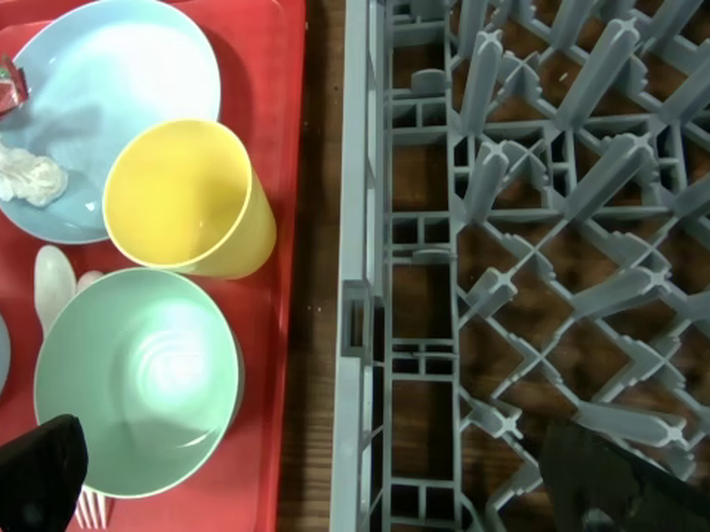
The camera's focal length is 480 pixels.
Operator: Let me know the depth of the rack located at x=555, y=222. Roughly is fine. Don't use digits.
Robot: twenty-seven centimetres
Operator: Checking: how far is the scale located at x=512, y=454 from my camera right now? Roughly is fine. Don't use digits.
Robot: scale not visible
